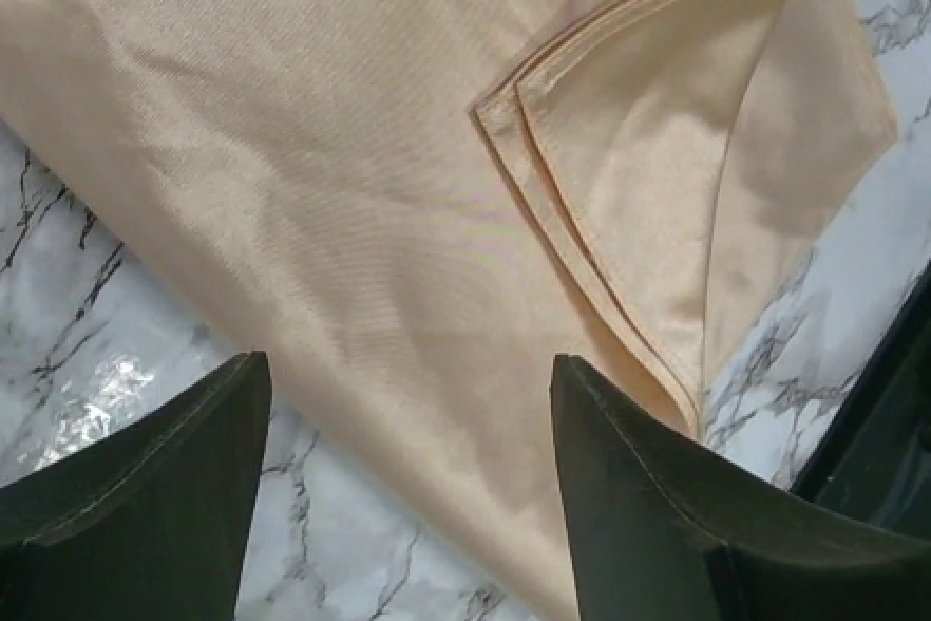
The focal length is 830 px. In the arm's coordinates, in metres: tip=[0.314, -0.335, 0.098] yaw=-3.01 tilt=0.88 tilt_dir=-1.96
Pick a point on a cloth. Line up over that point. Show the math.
Cloth: pixel (463, 70)
Going straight down, the gripper lands at: (264, 306)
Gap right in the image ≈ 0.059 m
Gap up in the image ≈ 0.063 m
Image right, in the arm's axes = (cos(yaw), sin(yaw)) = (cos(-3.01), sin(-3.01)) = (-0.991, -0.131)
Image up, in the arm's axes = (-sin(yaw), cos(yaw)) = (0.131, -0.991)
Move = gap right × image right + gap up × image up = 0.059 × (-0.991, -0.131) + 0.063 × (0.131, -0.991) = (-0.050, -0.070) m
New position = tip + move = (0.314, -0.335) + (-0.050, -0.070) = (0.264, -0.405) m
Distance to move = √((-0.050)² + (-0.070)²) = 0.086 m
Already lined up (within 0.02 m)? 0.086 ≥ 0.02, so no
